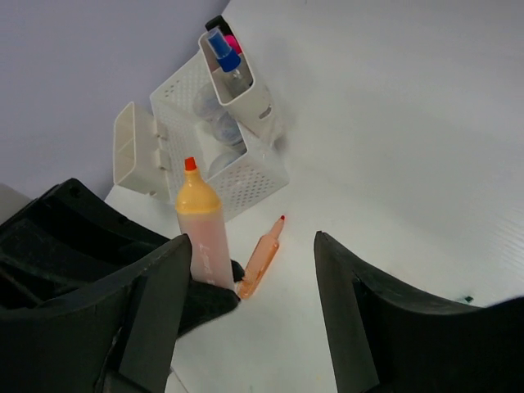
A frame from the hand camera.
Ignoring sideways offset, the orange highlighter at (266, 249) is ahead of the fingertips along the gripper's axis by 13.1 cm.
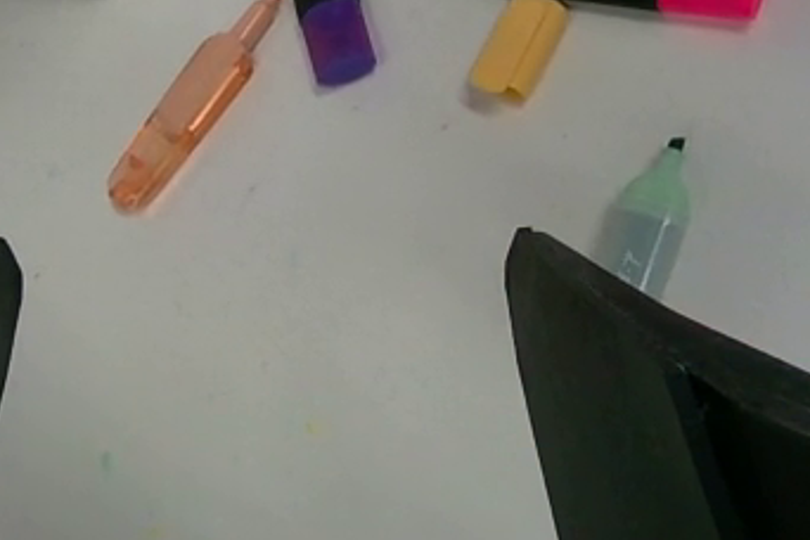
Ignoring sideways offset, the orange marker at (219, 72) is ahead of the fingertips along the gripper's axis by 19.5 cm.
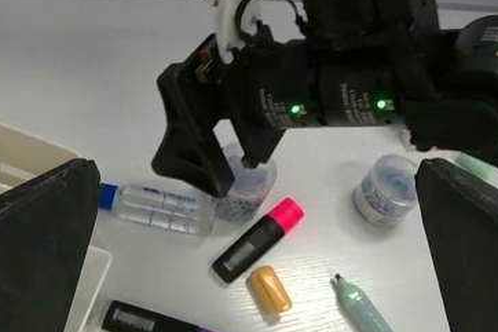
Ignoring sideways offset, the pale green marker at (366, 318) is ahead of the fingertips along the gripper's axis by 7.5 cm.
